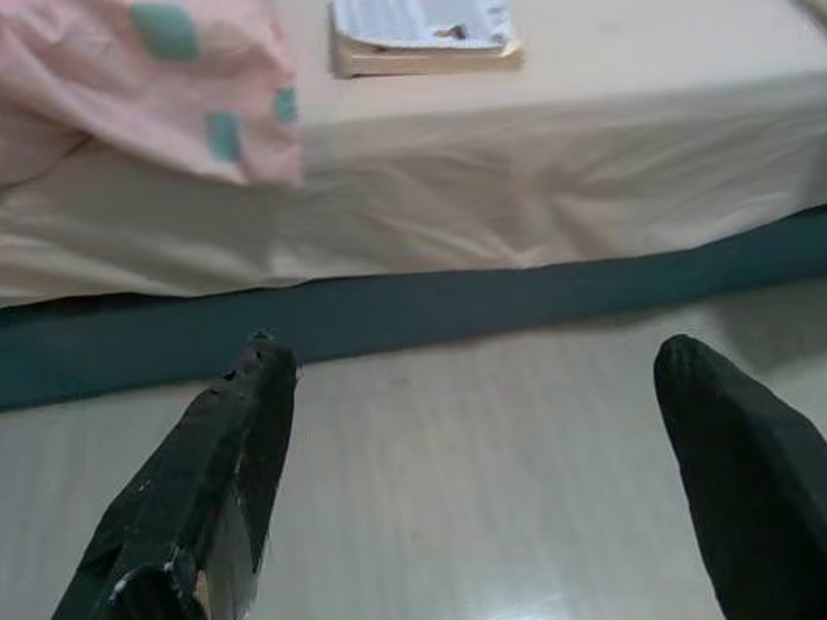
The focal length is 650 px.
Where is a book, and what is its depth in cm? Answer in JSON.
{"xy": [387, 32], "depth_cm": 67.7}
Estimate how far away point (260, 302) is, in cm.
80.6
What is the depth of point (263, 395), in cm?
8.7
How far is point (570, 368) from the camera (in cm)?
96.1
